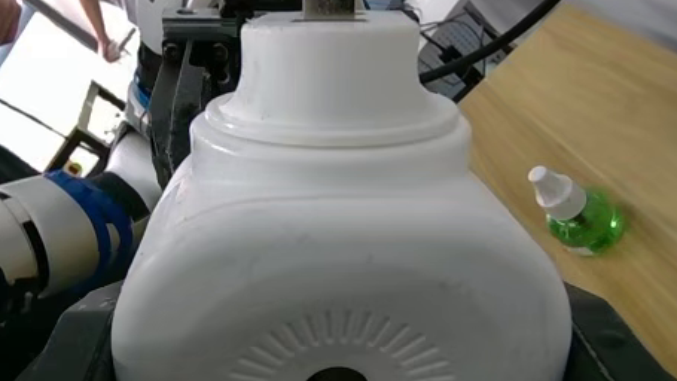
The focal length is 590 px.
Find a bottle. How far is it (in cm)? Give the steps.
Pixel: (586, 221)
Opposite edges: (533, 168), (611, 246)
Size in the image = sqrt((611 - 533)**2 + (246 - 168)**2) = 110 px
Real size ~ 7.8 cm
Depth = focal length * real size / size in the image = 590 * 7.8 / 110 = 41.8 cm
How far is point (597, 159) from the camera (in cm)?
44.8
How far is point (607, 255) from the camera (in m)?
0.403
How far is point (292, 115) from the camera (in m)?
0.069
